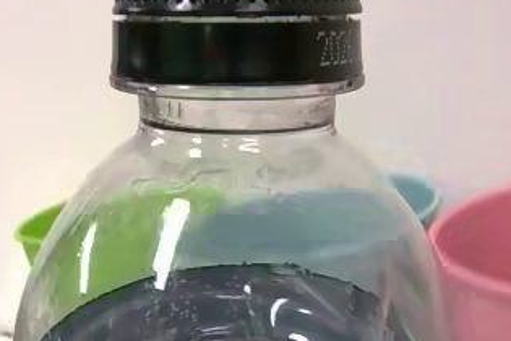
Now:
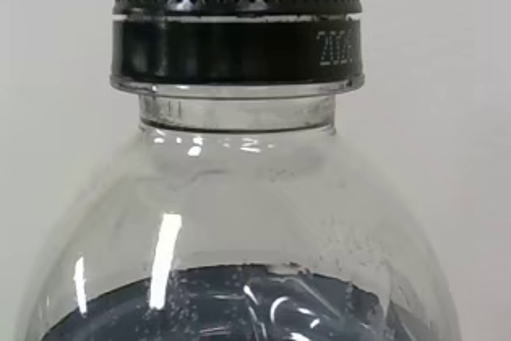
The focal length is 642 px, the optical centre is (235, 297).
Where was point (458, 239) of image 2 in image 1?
out of view
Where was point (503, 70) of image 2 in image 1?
out of view
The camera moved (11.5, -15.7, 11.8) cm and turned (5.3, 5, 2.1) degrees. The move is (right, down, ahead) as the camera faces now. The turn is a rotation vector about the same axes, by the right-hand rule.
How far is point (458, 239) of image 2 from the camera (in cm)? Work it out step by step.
In image 1: out of view, so can't triangulate
Estimated depth ≈ 23.8 cm
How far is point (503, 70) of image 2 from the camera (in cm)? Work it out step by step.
In image 1: out of view, so can't triangulate
Estimated depth ≈ 21.4 cm
